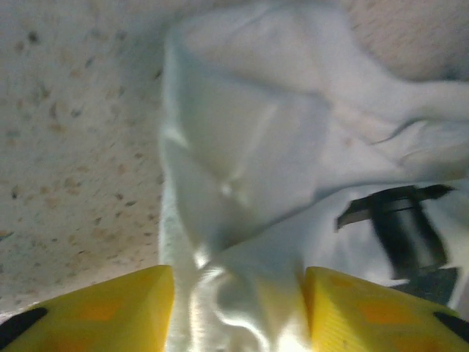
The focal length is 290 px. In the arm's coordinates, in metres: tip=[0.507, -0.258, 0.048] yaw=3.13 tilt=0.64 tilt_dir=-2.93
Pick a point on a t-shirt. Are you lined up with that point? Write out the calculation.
T-shirt: pixel (242, 147)
Spot straight below the gripper: (238, 280)
Offset right in the image ≈ 0.015 m
Offset up in the image ≈ 0.039 m
Image right, in the arm's axes = (cos(yaw), sin(yaw)) = (cos(3.13), sin(3.13)) = (-1.000, 0.012)
Image up, in the arm's axes = (-sin(yaw), cos(yaw)) = (-0.012, -1.000)
Move = offset right × image right + offset up × image up = 0.015 × (-1.000, 0.012) + 0.039 × (-0.012, -1.000) = (-0.015, -0.039) m
New position = tip + move = (0.507, -0.258) + (-0.015, -0.039) = (0.492, -0.297) m
Length of the move = √((-0.015)² + (-0.039)²) = 0.042 m
Lined up (within 0.02 m)? 0.042 ≥ 0.02, so no
